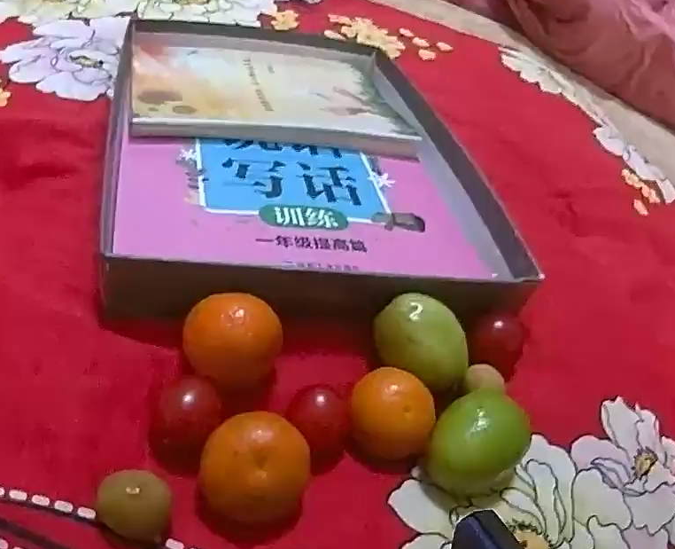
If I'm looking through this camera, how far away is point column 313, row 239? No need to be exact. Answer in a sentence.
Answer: The depth of point column 313, row 239 is 12 in.
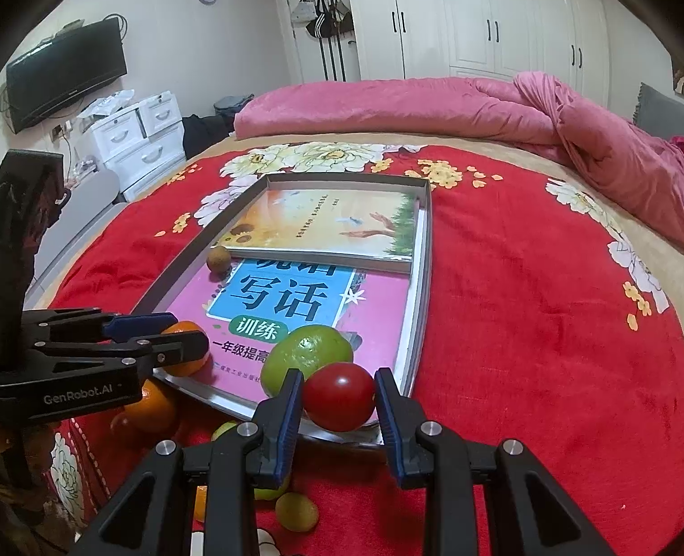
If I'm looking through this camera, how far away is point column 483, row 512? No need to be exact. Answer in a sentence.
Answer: The depth of point column 483, row 512 is 4 in.
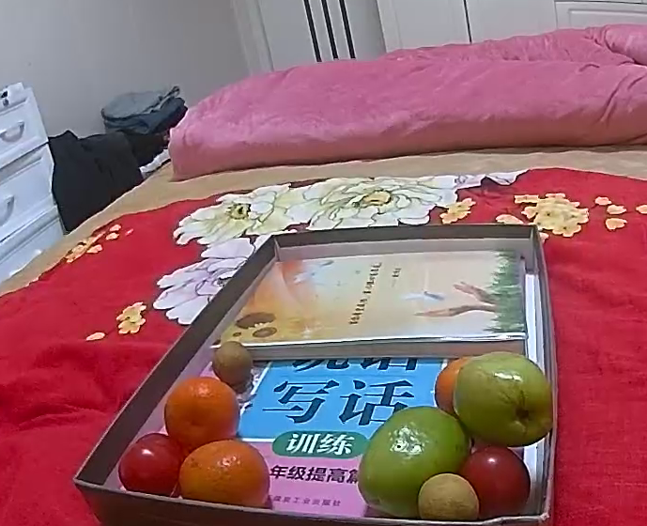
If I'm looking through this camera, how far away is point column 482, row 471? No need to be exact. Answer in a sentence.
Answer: The depth of point column 482, row 471 is 8 in.
